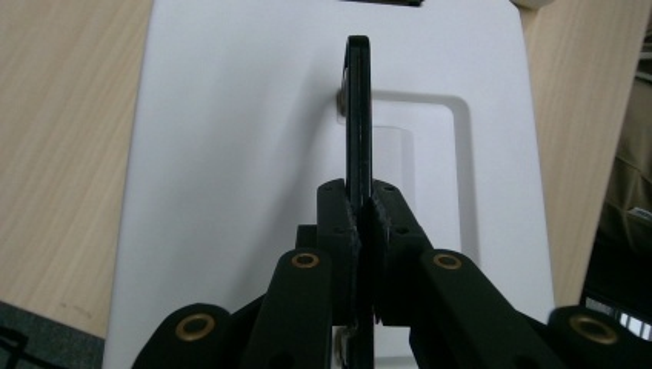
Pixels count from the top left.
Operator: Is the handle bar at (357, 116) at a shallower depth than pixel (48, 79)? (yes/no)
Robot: Yes
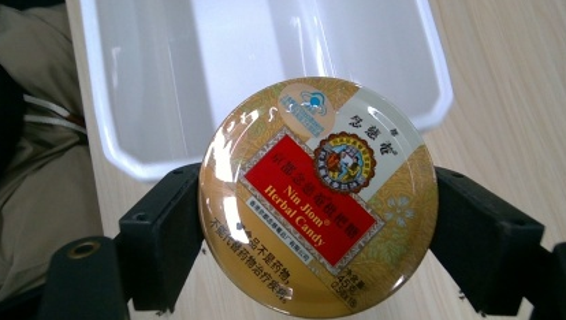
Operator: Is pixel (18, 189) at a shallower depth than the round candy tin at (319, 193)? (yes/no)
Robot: No
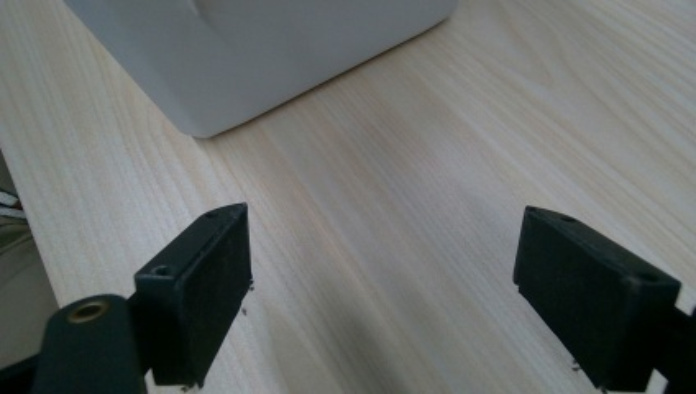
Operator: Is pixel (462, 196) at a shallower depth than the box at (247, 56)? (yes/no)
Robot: No
